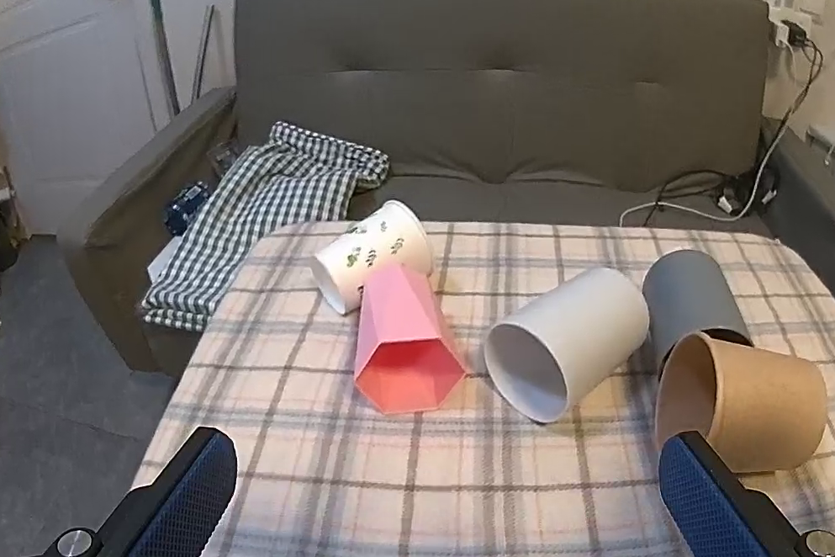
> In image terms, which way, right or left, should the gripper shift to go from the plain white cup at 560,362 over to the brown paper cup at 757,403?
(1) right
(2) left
(1)
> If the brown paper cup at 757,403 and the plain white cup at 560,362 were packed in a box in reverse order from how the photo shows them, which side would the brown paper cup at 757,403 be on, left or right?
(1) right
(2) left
(2)
